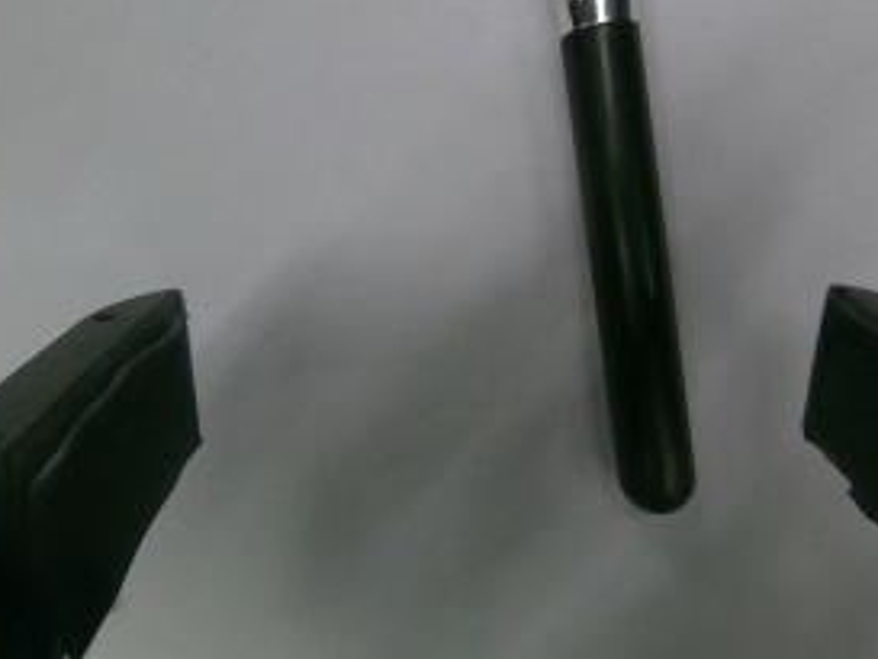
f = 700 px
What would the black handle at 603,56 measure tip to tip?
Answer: 7.4 centimeters.
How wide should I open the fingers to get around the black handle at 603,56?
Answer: 1.1 centimeters.
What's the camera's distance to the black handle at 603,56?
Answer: 10.2 centimeters.
